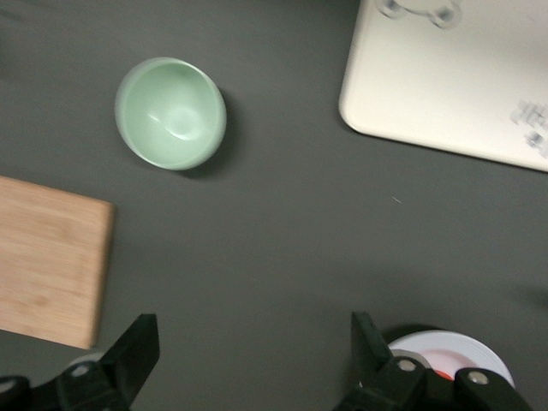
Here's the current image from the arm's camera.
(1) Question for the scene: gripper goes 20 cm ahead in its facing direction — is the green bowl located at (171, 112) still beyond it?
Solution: yes
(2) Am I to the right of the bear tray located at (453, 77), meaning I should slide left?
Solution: no
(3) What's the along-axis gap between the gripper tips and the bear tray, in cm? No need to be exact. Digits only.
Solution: 30
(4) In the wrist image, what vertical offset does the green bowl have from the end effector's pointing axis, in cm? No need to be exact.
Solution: up by 17
